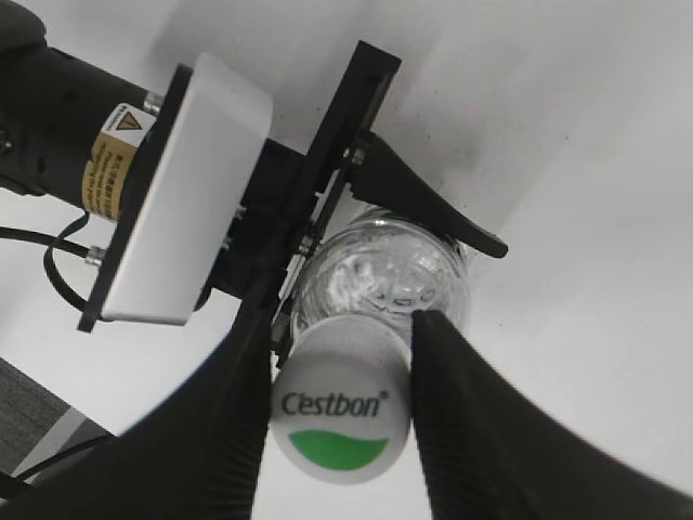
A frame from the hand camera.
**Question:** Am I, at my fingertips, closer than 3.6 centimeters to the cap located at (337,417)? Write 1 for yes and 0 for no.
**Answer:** 1

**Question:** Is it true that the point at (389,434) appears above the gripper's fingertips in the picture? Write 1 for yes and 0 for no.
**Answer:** 0

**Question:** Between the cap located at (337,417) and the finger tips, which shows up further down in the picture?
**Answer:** the cap located at (337,417)

